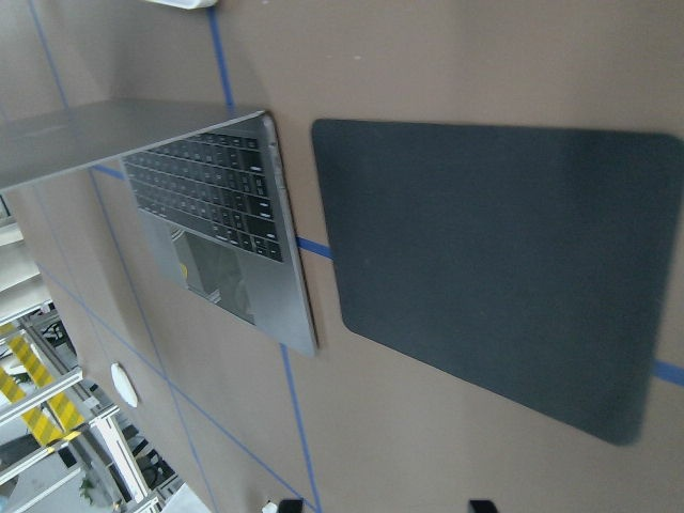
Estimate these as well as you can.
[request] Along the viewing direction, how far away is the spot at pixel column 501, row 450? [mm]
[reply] 318 mm
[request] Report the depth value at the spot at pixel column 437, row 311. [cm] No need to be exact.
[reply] 30 cm
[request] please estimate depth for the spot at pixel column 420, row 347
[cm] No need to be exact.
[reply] 33 cm
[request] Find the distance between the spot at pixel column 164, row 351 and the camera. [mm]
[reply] 799 mm
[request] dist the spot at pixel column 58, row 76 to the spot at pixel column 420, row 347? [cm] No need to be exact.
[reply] 57 cm
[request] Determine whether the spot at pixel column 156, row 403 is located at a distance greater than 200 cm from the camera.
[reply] no
